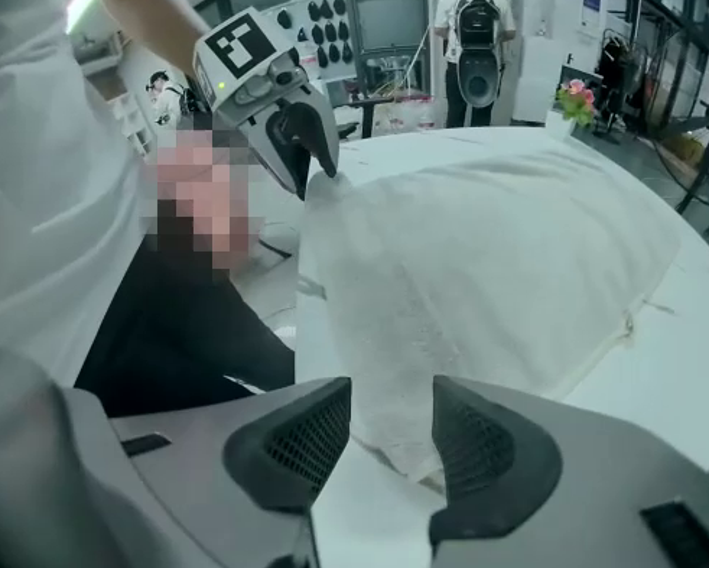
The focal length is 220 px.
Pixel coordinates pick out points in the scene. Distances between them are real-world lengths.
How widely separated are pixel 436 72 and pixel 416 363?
2889 mm

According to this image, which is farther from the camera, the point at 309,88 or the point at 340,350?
the point at 309,88

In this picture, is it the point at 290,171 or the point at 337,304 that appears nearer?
the point at 337,304

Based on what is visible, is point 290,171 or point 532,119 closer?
point 290,171

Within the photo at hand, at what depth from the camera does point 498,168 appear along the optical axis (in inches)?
10.94

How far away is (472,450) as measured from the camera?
7.1cm

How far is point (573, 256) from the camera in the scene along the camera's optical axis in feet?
0.517

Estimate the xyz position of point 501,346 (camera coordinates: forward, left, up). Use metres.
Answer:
(0.134, -0.105, -0.047)

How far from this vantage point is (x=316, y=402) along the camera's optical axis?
9.1 centimetres

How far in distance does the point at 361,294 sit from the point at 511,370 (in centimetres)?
13.3

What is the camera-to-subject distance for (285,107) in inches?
8.09

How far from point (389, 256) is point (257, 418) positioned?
171 mm

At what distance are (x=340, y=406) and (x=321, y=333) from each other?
7.8 cm

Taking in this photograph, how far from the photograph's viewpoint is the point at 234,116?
0.184 meters

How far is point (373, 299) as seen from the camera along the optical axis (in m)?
0.186

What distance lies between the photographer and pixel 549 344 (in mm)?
122

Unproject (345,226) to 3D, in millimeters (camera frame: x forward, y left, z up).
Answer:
(253, 11, 68)
